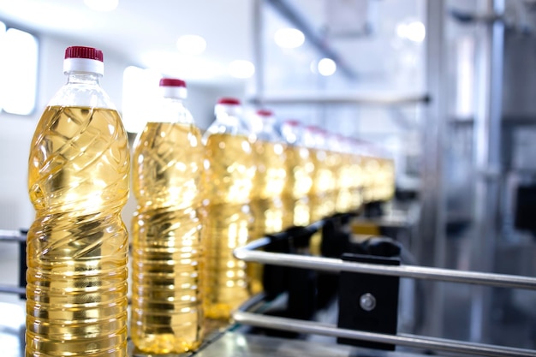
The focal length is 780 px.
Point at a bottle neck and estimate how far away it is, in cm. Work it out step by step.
Pixel: (83, 78)
Edge pixels: (67, 77), (99, 78)
Size in the image = √((99 − 67)² + (78 − 77)²) = 32 px
Physical size ≈ 2.7 cm
Depth = focal length × physical size ÷ size in the image = 780 × 2.7 ÷ 32 = 65.8 cm
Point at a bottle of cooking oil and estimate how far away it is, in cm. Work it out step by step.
Pixel: (166, 229)
Edge pixels: (166, 353), (169, 78)
Size in the image = √((169 − 166)² + (353 − 78)²) = 275 px
Physical size ≈ 26.5 cm
Depth = focal length × physical size ÷ size in the image = 780 × 26.5 ÷ 275 = 75.2 cm
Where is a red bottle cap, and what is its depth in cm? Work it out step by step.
Pixel: (83, 60)
Edge pixels: (64, 58), (104, 62)
Size in the image = √((104 − 64)² + (62 − 58)²) = 40 px
Physical size ≈ 3.2 cm
Depth = focal length × physical size ÷ size in the image = 780 × 3.2 ÷ 40 = 62.4 cm
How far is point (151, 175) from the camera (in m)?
0.746
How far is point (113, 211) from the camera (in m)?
0.653
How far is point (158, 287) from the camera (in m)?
0.740
